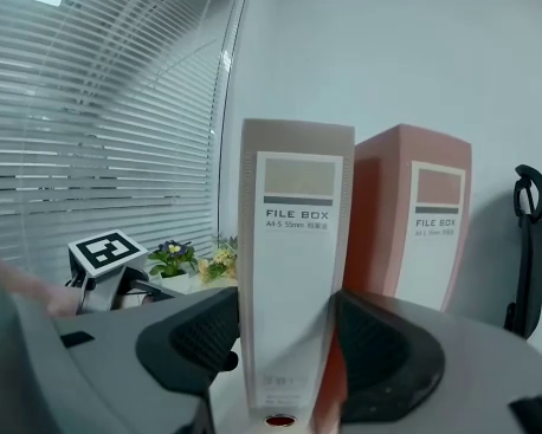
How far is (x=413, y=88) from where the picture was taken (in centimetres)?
47.7

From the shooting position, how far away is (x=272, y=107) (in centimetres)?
76.7

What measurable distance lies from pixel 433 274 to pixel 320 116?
30.37 inches

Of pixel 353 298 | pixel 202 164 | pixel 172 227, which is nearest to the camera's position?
pixel 353 298

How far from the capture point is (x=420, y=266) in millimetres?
75

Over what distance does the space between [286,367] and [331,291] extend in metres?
0.063

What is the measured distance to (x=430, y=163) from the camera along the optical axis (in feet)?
0.214

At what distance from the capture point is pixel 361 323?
0.066 meters

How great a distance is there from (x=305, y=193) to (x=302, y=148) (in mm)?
20

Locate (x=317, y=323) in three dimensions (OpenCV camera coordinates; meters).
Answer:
(0.025, 0.060, 0.091)

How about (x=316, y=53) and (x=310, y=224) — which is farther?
(x=316, y=53)

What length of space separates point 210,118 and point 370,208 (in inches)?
26.39

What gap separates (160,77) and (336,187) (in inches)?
23.81

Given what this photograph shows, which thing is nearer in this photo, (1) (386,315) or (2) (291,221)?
(1) (386,315)

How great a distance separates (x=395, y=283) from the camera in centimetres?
8.0

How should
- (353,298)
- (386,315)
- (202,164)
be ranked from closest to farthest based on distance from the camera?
(386,315)
(353,298)
(202,164)

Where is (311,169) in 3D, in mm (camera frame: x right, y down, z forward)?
(18, -21, 76)

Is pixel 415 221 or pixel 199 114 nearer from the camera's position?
pixel 415 221

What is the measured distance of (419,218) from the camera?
7.1 cm

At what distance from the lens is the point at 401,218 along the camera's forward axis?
2.86 inches

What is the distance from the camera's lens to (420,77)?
45.0 centimetres

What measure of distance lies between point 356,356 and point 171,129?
614mm

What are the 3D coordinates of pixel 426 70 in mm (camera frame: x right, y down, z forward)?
(626, -588, 429)
